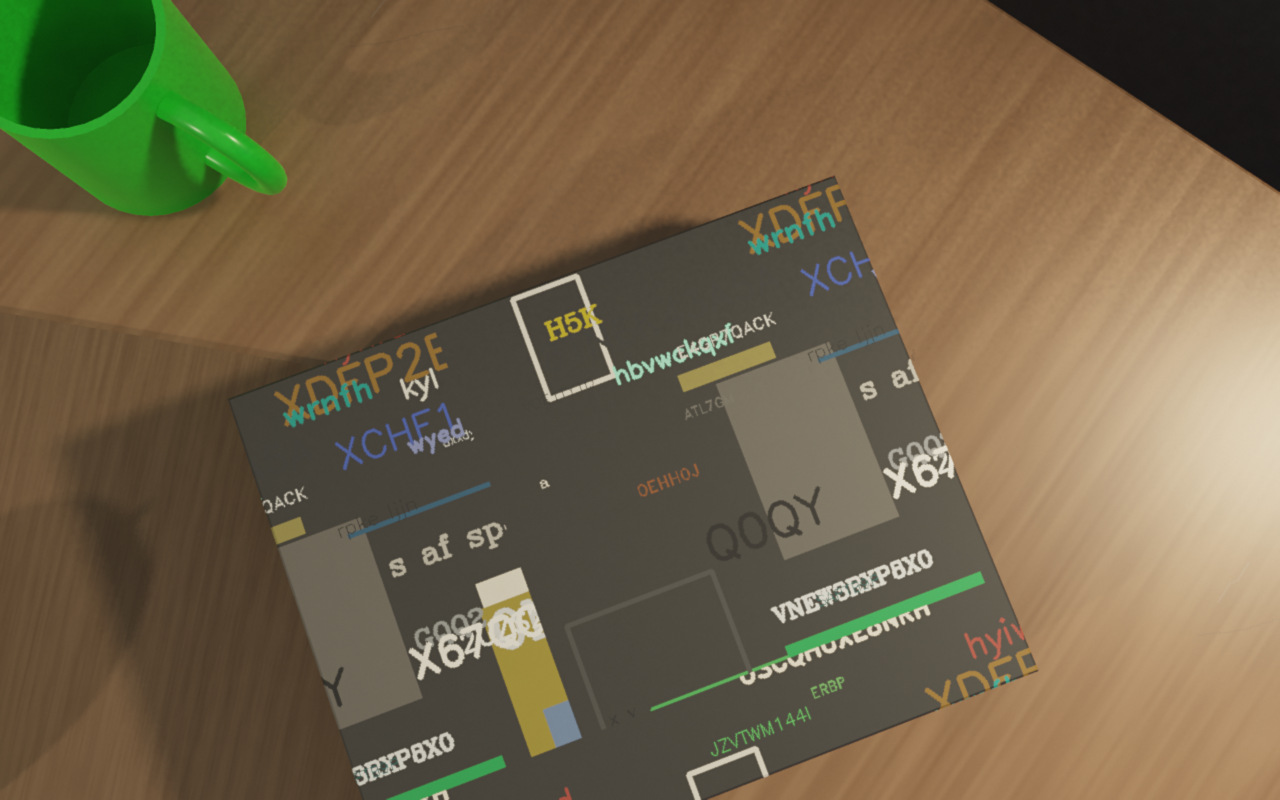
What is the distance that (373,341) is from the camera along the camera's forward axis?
504 millimetres

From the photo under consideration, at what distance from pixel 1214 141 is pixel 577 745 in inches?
18.44

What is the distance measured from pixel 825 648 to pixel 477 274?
190mm

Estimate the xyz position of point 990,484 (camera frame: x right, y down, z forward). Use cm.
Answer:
(12.7, 3.1, 49.5)

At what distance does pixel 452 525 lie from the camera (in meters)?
0.43

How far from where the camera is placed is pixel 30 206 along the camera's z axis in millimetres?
513

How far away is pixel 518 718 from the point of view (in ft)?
1.39

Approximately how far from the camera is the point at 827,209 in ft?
1.46

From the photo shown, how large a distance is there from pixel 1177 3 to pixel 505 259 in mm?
329

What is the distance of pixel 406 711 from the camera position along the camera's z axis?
1.389 ft

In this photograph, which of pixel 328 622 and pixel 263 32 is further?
pixel 263 32

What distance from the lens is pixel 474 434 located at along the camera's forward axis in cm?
43.6

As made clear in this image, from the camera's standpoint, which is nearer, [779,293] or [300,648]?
[779,293]

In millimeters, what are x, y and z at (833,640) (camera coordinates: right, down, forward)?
(60, 75, 426)

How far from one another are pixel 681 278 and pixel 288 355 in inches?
6.20

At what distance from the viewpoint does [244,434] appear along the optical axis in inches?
17.17

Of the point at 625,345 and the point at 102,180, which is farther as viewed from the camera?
the point at 102,180
